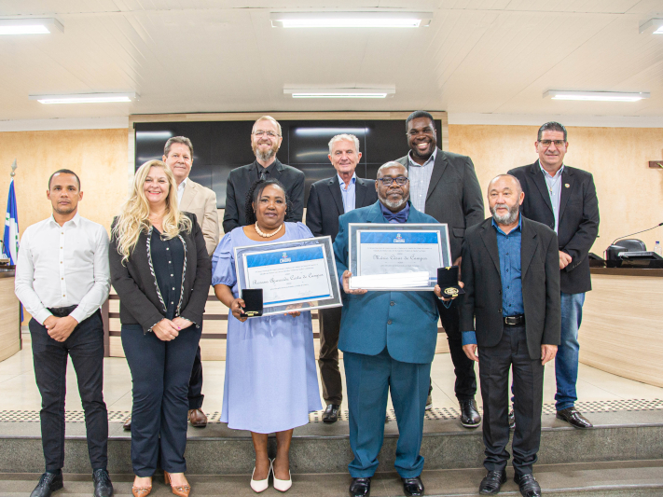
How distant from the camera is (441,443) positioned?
8.39ft

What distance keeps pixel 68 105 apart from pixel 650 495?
8547mm

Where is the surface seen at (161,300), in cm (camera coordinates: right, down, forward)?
(-84, 26, 210)

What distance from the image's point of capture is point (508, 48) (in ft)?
17.3

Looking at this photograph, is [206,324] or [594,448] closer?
[594,448]

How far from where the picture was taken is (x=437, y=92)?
268 inches

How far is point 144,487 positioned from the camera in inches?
84.0

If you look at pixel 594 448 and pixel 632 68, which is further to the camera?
pixel 632 68

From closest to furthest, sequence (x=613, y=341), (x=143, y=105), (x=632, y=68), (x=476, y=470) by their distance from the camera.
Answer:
(x=476, y=470)
(x=613, y=341)
(x=632, y=68)
(x=143, y=105)

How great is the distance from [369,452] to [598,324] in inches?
129

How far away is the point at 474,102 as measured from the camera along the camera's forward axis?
727cm

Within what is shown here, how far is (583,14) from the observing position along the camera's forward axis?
178 inches

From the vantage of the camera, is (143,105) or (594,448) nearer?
(594,448)

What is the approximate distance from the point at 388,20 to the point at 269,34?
1341 millimetres

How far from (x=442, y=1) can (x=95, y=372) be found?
4.40 m

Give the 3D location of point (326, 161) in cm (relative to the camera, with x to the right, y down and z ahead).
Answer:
(-8, -151, 744)

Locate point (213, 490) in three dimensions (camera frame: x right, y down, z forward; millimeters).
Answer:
(-646, 1321, 2319)

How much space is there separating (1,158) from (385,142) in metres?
7.01

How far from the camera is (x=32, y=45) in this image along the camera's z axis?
4.93 meters

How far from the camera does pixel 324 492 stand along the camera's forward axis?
7.48 ft

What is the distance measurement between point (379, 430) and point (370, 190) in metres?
1.46

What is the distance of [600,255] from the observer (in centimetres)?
812

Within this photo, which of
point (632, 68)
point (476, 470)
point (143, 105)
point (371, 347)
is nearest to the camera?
point (371, 347)
